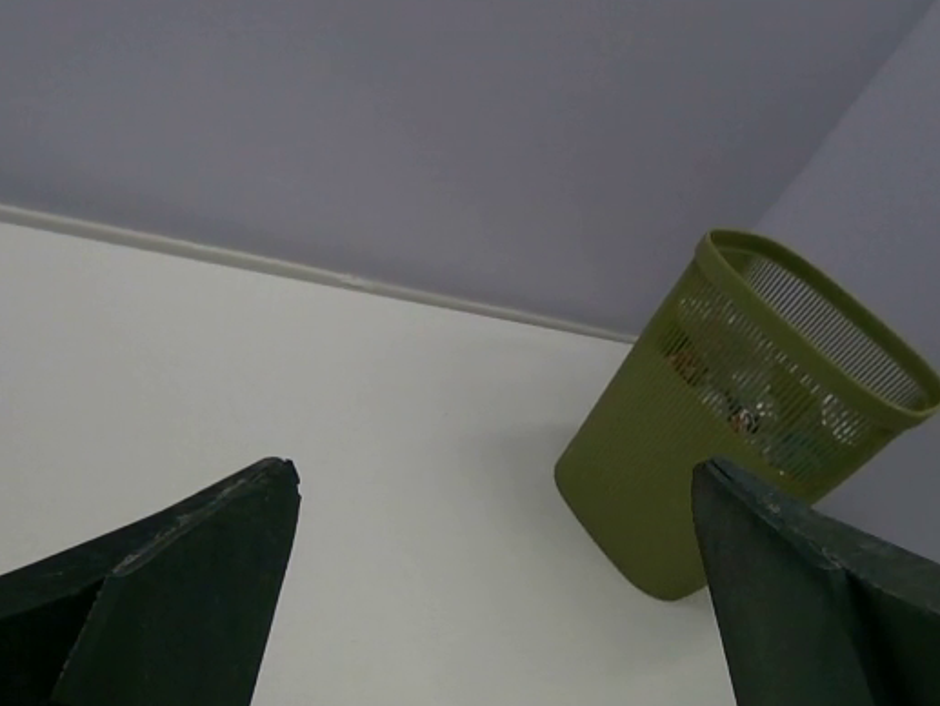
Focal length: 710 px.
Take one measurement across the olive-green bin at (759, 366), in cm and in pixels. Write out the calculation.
True size: about 37.1 cm
Edge pixels: (598, 545), (847, 295)
Size in the image = sqrt((847 - 598)^2 + (545 - 295)^2) = 353 px
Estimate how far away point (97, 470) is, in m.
0.498
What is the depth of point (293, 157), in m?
0.742
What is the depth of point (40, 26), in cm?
57.6
